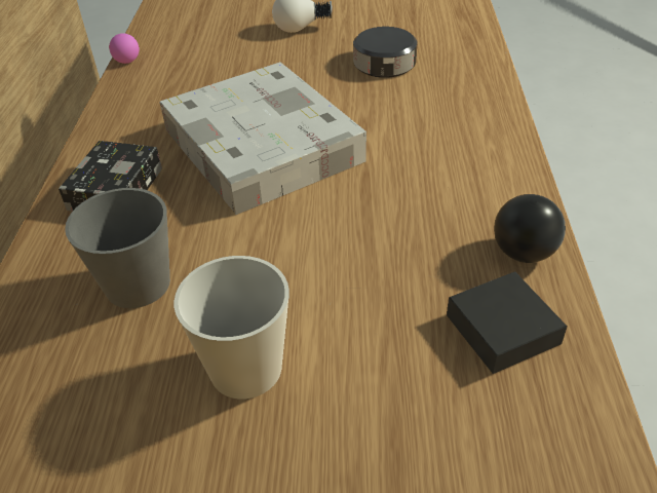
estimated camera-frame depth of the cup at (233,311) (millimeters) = 550
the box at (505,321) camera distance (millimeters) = 548
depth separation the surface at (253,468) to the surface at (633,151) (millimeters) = 1621
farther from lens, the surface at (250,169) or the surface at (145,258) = surface at (250,169)
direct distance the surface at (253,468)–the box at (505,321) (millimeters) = 230
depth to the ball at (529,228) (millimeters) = 589
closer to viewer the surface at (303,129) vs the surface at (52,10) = surface at (303,129)
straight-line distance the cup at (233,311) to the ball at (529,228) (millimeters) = 265
